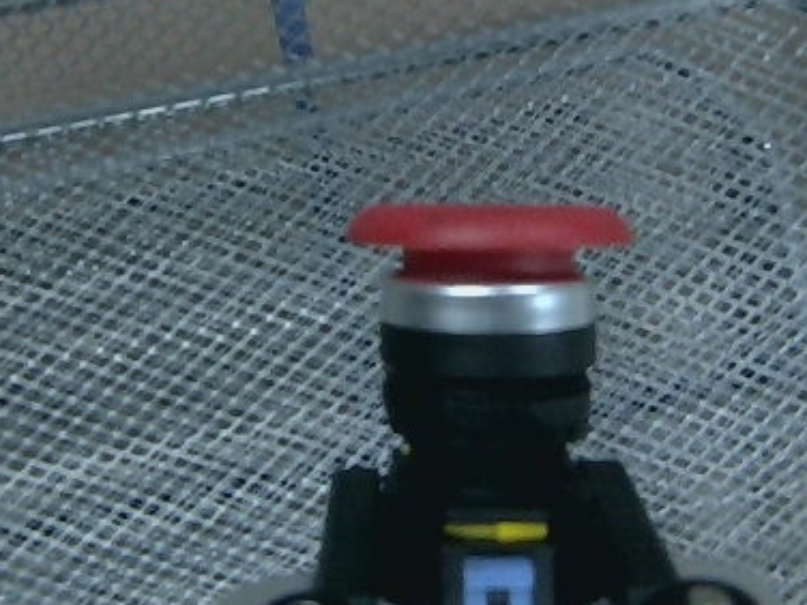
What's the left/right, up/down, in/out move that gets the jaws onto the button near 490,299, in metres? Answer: right by 0.00m, up by 0.04m and back by 0.02m
